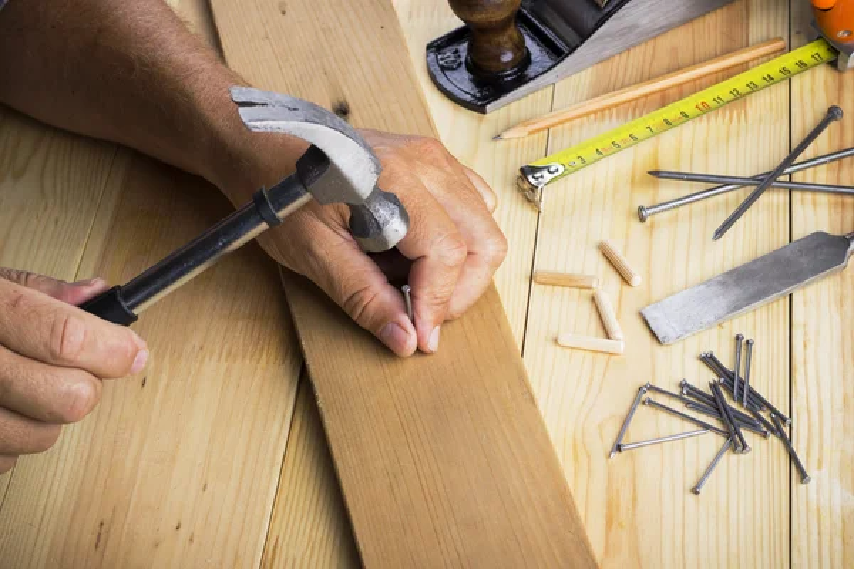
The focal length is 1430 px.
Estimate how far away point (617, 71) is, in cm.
86.6
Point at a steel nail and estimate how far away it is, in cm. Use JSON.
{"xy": [779, 171], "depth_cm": 80.0}
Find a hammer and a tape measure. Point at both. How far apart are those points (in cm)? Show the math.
Hammer: pixel (269, 206), depth: about 59.9 cm
Tape measure: pixel (671, 117), depth: about 83.0 cm
Difference across the image: about 21.8 cm
Depth difference = 83.0 - 59.9 = 23.1 cm
Straight-line distance = sqrt(difference across the image^2 + depth difference^2) = sqrt(21.8^2 + 23.1^2) = 31.8 cm
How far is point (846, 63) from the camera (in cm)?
83.8
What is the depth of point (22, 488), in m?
0.716
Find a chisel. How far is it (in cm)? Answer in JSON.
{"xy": [749, 286], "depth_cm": 75.6}
